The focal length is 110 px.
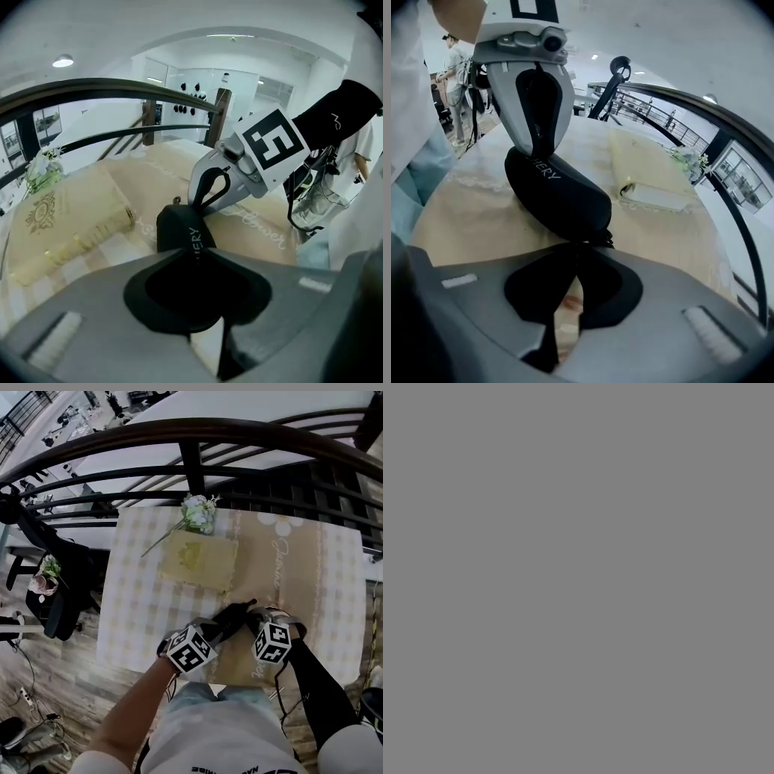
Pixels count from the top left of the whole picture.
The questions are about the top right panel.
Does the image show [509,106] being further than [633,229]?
No

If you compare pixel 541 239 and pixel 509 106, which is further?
pixel 541 239

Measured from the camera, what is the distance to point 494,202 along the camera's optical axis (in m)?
0.119

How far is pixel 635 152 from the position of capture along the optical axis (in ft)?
0.642

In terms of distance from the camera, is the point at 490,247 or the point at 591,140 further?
the point at 591,140

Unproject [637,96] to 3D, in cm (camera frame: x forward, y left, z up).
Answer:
(346.0, -221.3, 385.1)

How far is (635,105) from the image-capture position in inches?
140.91

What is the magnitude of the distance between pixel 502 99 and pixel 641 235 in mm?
210

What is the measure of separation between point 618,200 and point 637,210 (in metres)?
0.034

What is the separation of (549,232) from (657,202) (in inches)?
6.69

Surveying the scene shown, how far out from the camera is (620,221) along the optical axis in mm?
144

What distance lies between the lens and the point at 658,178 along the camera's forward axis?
0.153 m

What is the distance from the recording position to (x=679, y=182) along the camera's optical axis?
0.536 feet

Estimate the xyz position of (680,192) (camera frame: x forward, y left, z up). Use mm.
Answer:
(144, -152, -3)

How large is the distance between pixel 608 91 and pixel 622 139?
60.7 cm

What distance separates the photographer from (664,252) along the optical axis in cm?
12.5

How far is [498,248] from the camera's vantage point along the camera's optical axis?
9.1 centimetres
